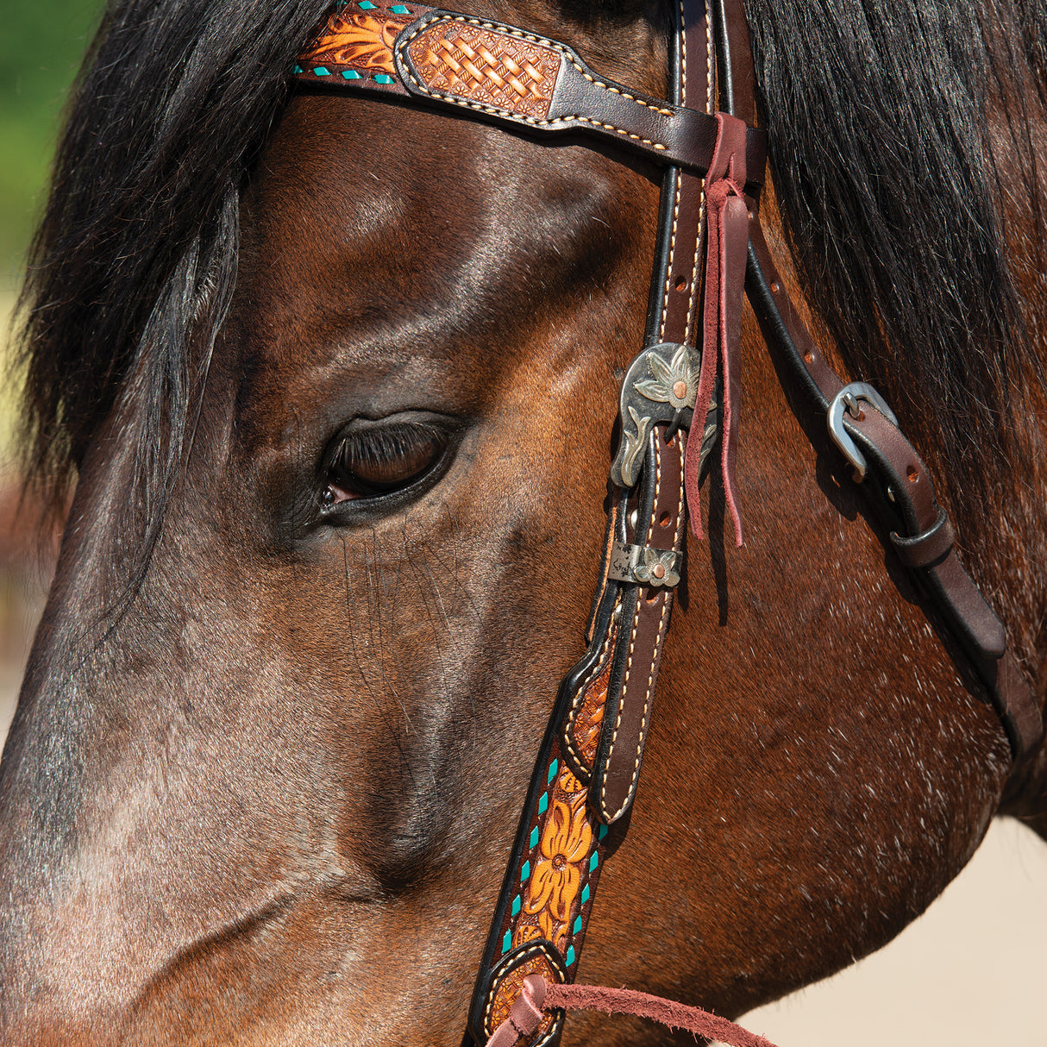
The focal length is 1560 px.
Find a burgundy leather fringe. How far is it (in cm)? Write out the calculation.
Pixel: (722, 311)
Opposite edges: (699, 537), (730, 116)
Size in pixels = sqrt((730 - 699)^2 + (537 - 116)^2) = 422 px
Real size ≈ 14.8 cm
Depth = focal length * real size / size in pixels = 1560 * 14.8 / 422 = 54.7 cm
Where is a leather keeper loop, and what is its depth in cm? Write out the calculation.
Pixel: (925, 543)
Opposite edges: (899, 558), (953, 529)
Size in pixels = sqrt((953 - 899)^2 + (558 - 529)^2) = 61 px
Real size ≈ 2.2 cm
Depth = focal length * real size / size in pixels = 1560 * 2.2 / 61 = 56.3 cm
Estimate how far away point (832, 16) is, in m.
0.564
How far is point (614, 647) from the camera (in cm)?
54.0
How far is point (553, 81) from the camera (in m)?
0.535
